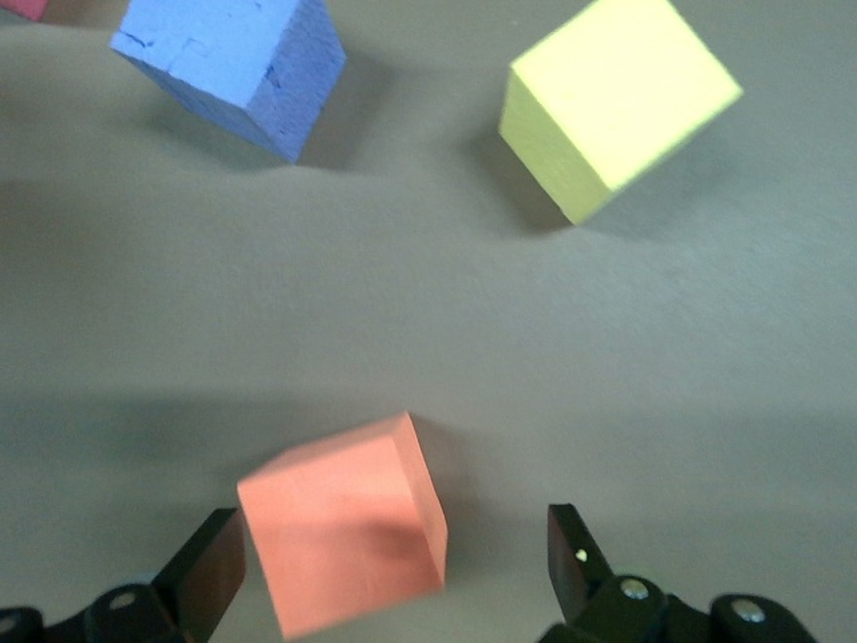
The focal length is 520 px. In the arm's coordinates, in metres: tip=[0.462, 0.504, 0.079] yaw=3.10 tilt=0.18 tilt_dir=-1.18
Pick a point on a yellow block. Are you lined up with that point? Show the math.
Yellow block: at (608, 94)
Spot straight below the gripper: (405, 492)
Error right in the picture ≈ 0.075 m
Error up in the picture ≈ 0.141 m
Picture right, in the arm's axes = (cos(yaw), sin(yaw)) = (cos(3.10), sin(3.10)) = (-0.999, 0.042)
Picture up, in the arm's axes = (-sin(yaw), cos(yaw)) = (-0.042, -0.999)
Move = error right · picture right + error up · picture up = 0.075 · (-0.999, 0.042) + 0.141 · (-0.042, -0.999) = (-0.081, -0.138) m
Target = tip + move = (0.462, 0.504) + (-0.081, -0.138) = (0.381, 0.366) m
Distance to move = √((-0.081)² + (-0.138)²) = 0.160 m
Lined up (within 0.02 m)? 0.160 ≥ 0.02, so no
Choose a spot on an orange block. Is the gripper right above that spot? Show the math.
Orange block: at (343, 512)
Spot straight below the gripper: (405, 492)
Error right in the picture ≈ -0.023 m
Error up in the picture ≈ -0.007 m
Picture right, in the arm's axes = (cos(yaw), sin(yaw)) = (cos(3.10), sin(3.10)) = (-0.999, 0.042)
Picture up, in the arm's axes = (-sin(yaw), cos(yaw)) = (-0.042, -0.999)
Move = error right · picture right + error up · picture up = -0.023 · (-0.999, 0.042) + (-0.007) · (-0.042, -0.999) = (0.023, 0.006) m
Target = tip + move = (0.462, 0.504) + (0.023, 0.006) = (0.485, 0.510) m
Distance to move = √(0.023² + 0.006²) = 0.024 m
Lined up (within 0.02 m)? 0.024 ≥ 0.02, so no
